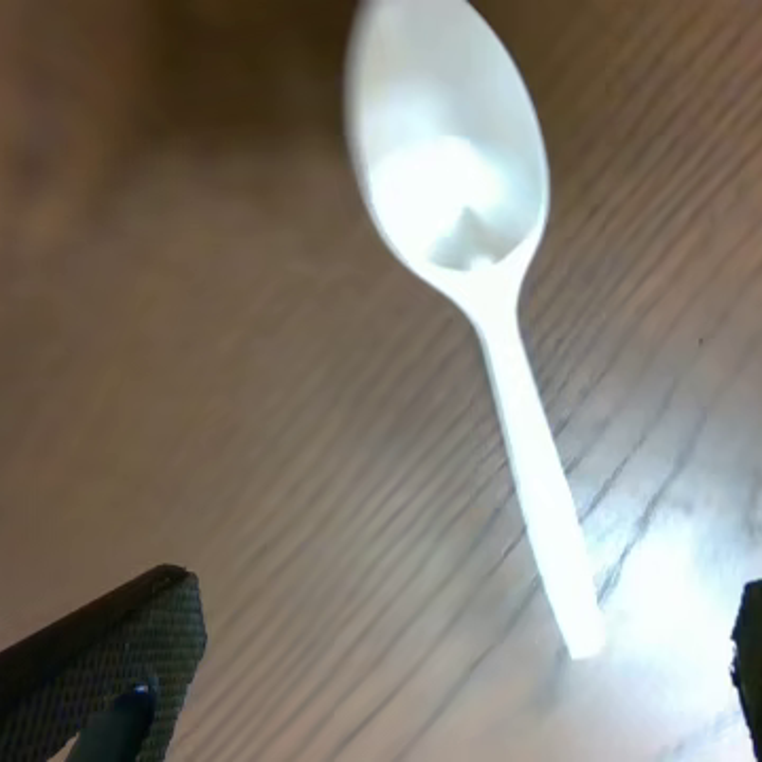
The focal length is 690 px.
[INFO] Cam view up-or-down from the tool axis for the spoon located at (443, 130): up
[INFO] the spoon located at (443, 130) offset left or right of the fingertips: 0.005m left
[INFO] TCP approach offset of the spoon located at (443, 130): 0.076m
